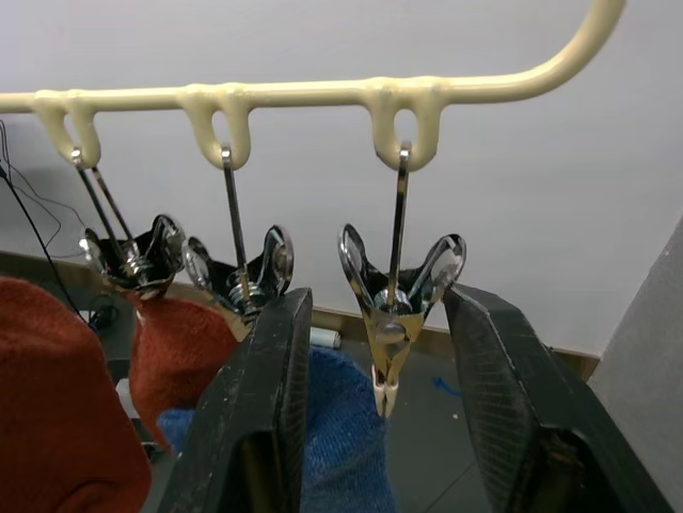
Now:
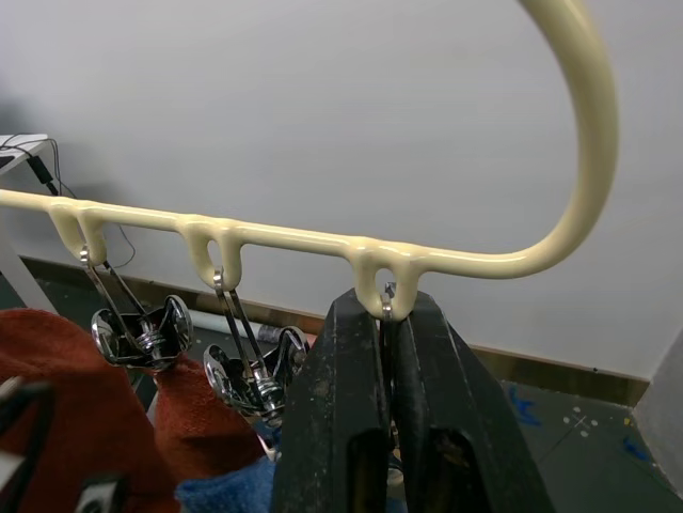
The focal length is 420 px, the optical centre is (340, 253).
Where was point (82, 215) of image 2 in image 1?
moved
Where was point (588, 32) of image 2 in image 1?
out of view
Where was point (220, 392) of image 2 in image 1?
moved
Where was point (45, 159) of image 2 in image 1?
out of view
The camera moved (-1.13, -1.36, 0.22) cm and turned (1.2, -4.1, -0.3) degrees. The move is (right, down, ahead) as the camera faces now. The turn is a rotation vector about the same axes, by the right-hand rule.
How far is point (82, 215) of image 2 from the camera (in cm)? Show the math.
In image 1: it moved, so can't triangulate
Depth by eye: about 10.3 cm
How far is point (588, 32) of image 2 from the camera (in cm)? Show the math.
In image 1: out of view, so can't triangulate
Depth by eye: about 6.1 cm
